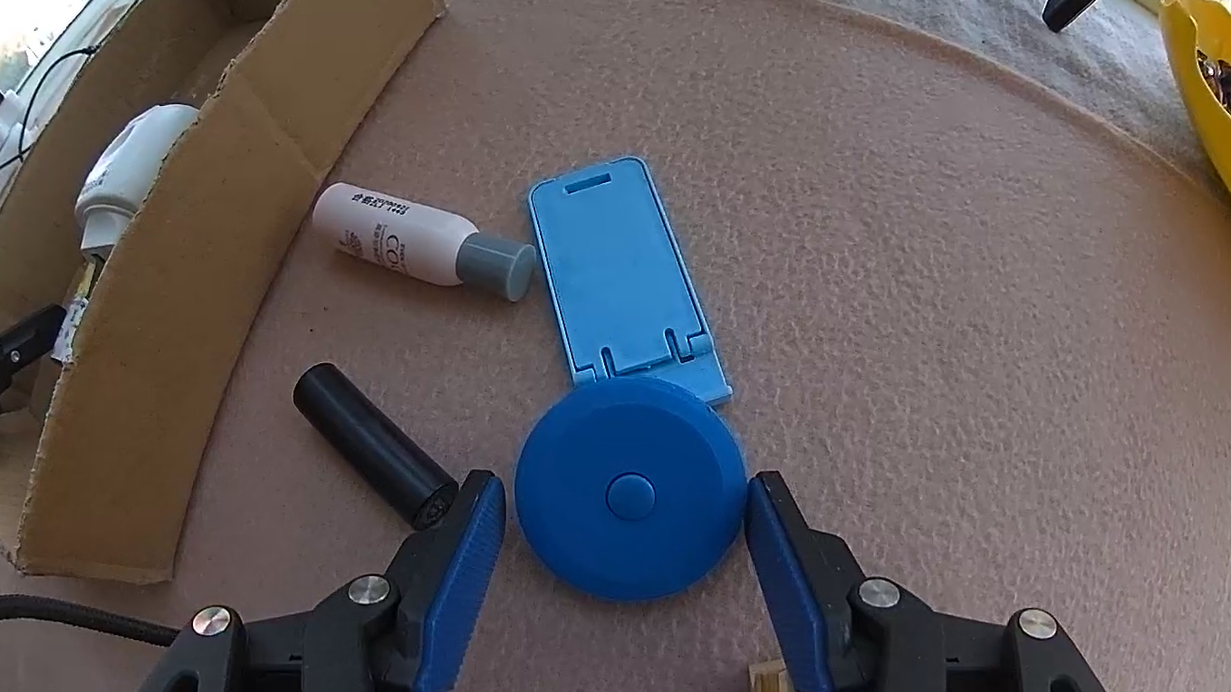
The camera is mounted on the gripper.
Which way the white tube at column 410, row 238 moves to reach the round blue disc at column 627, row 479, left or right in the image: right.
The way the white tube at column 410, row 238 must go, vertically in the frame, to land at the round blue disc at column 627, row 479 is down.
